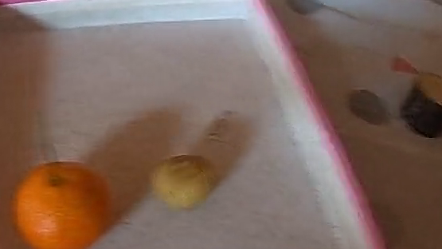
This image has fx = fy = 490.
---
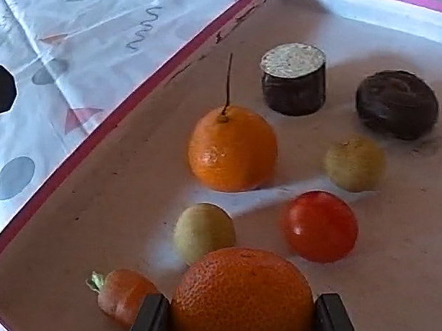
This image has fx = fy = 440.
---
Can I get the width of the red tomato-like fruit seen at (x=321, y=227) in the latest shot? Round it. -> 0.03 metres
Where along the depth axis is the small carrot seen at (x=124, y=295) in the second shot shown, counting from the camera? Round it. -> 0.16 metres
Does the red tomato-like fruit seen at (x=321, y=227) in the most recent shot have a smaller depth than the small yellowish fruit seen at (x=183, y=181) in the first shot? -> yes
